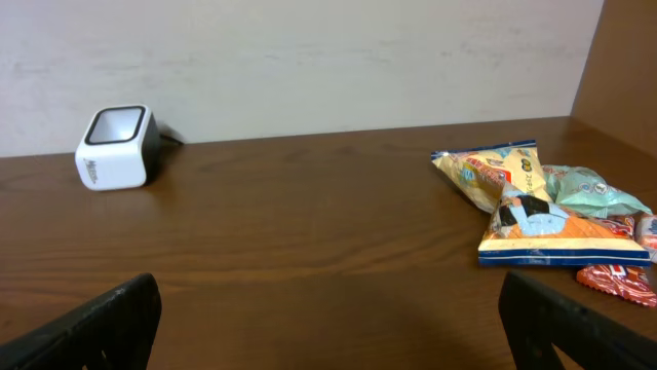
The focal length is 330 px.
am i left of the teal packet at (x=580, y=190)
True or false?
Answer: true
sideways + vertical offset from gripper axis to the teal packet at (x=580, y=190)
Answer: Right: 26.3cm, down: 7.8cm.
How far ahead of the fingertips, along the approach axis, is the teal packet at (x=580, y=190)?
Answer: 23.9cm.
